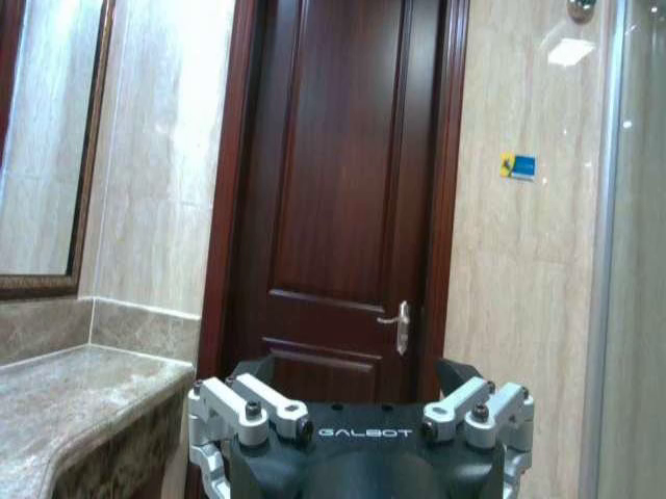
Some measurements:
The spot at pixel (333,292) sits 122 centimetres from the camera.
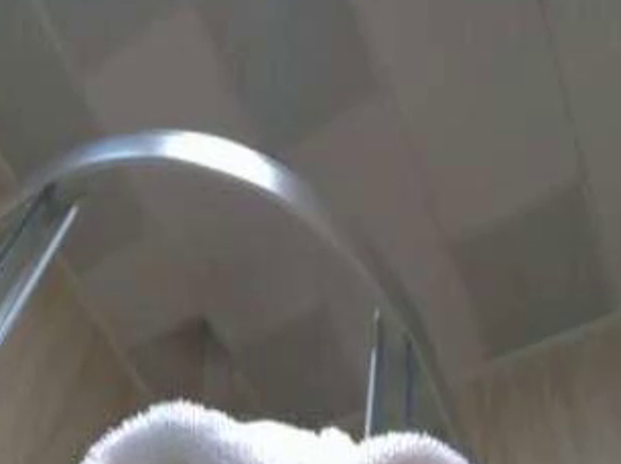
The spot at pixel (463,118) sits 135 centimetres from the camera.
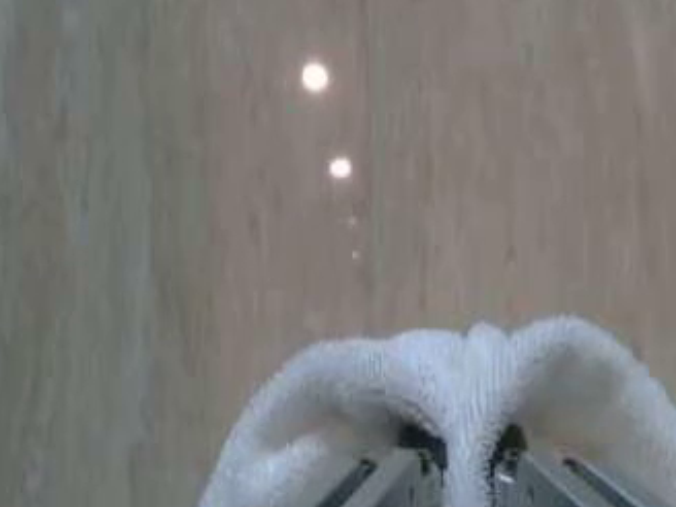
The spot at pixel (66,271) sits 28 centimetres from the camera.
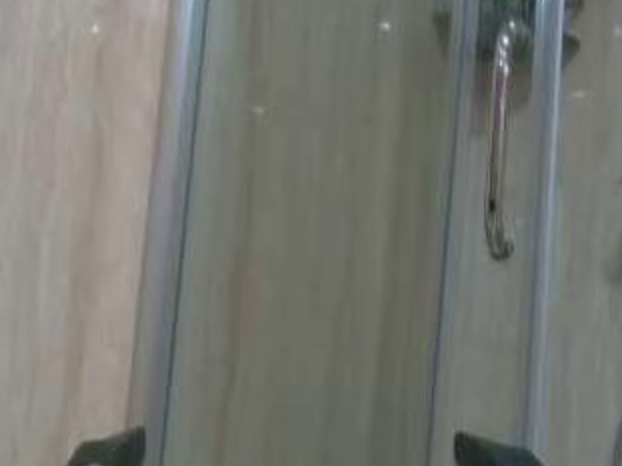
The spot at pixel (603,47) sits 130 centimetres from the camera.
